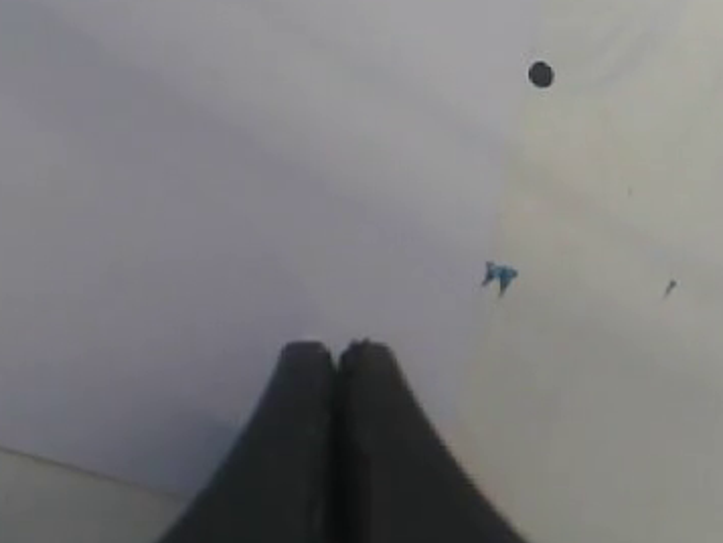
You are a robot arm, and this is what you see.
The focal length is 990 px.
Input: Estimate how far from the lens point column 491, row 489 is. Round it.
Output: 13 centimetres
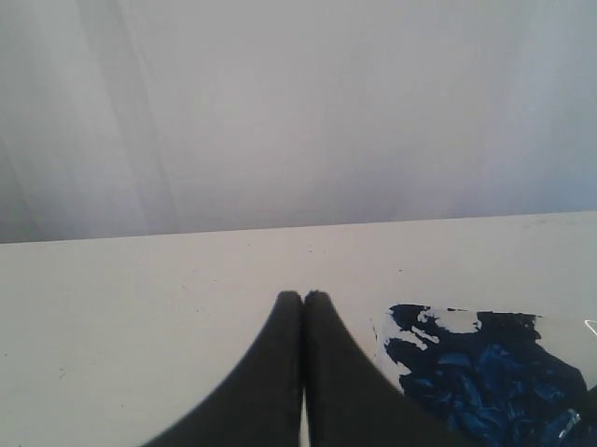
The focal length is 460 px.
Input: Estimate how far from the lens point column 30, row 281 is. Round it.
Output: 60 centimetres
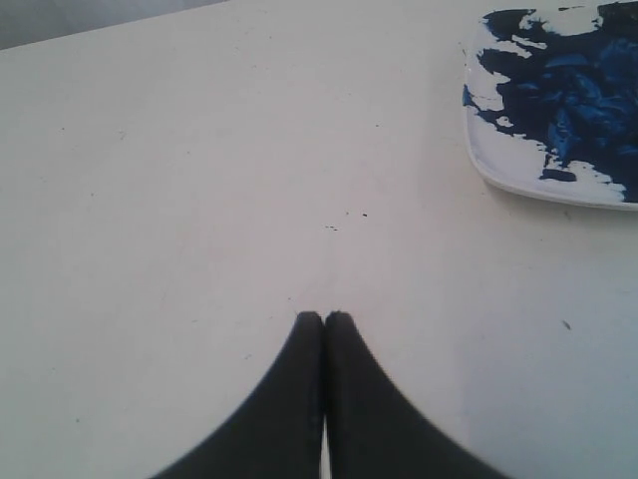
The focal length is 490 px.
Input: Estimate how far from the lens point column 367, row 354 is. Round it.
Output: 9 centimetres
